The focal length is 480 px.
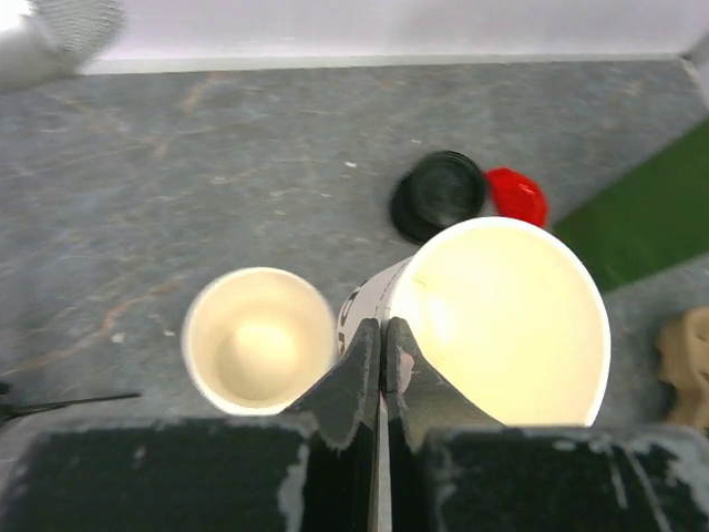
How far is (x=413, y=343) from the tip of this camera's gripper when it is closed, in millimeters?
31

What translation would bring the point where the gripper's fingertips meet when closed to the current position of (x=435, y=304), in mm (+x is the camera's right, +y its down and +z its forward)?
(28, -2, 66)

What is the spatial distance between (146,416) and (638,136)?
0.767 m

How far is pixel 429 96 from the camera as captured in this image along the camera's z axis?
2.175 ft

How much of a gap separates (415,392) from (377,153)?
1.834ft

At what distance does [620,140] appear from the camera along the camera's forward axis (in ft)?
2.299

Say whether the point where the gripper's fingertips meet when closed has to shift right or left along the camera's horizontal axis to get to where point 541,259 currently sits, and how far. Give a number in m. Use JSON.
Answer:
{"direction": "right", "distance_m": 0.058}

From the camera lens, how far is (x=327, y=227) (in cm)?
57.5

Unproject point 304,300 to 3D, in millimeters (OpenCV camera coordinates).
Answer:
(-32, 22, 310)

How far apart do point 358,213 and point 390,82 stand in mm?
207

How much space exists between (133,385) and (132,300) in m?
0.086

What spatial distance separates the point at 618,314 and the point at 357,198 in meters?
0.374

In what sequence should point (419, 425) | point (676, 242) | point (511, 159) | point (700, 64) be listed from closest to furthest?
point (419, 425), point (676, 242), point (511, 159), point (700, 64)

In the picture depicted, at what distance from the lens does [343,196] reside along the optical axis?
1.941 ft

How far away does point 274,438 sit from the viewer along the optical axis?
34mm

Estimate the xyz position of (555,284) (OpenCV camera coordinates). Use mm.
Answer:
(75, 7, 172)

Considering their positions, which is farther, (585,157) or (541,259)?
(585,157)

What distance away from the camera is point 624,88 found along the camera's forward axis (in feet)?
2.422

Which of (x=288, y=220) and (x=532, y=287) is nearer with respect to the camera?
(x=532, y=287)

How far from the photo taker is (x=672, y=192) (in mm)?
442

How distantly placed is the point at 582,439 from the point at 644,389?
66.3 centimetres

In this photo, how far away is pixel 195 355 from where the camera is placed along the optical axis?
284mm

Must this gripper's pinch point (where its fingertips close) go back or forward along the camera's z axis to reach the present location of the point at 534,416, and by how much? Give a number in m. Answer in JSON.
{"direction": "forward", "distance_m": 0.026}

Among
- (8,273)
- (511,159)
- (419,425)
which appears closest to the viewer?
(419,425)

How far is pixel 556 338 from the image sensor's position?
0.178 metres

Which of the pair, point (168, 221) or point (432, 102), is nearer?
point (168, 221)

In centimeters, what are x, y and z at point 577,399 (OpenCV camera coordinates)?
(8.0, 4.8, 16.5)
